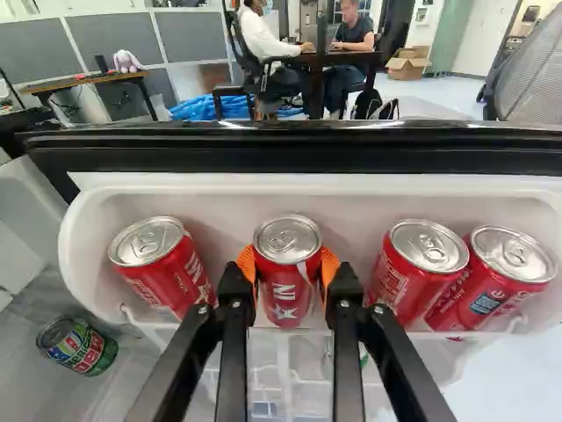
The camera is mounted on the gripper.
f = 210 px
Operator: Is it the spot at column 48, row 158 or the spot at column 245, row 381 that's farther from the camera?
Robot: The spot at column 48, row 158
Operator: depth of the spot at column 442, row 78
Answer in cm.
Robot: Approx. 533.0 centimetres
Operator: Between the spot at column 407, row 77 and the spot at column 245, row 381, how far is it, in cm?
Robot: Approx. 679.4 centimetres
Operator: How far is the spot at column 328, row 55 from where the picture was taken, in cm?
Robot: Approx. 181.6 centimetres
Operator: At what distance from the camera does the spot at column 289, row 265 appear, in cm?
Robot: Approx. 16.0 centimetres
